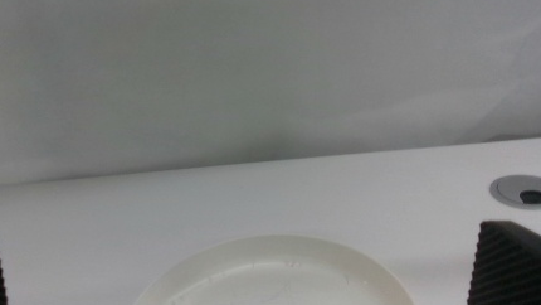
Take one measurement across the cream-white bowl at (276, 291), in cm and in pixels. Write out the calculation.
Real span ≈ 17.1 cm
Edges: (147, 288), (404, 288)
Span in the image = 404 − 147 = 257 px
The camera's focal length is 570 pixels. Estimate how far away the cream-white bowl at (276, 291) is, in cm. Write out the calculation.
Distance from the camera = focal length × real span / span in the image = 570 × 17.1 / 257 = 37.9 cm
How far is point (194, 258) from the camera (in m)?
0.420
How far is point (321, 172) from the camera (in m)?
0.573
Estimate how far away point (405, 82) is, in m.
0.603
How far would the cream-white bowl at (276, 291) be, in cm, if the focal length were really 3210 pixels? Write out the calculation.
Distance from the camera = focal length × real span / span in the image = 3210 × 17.1 / 257 = 213.6 cm
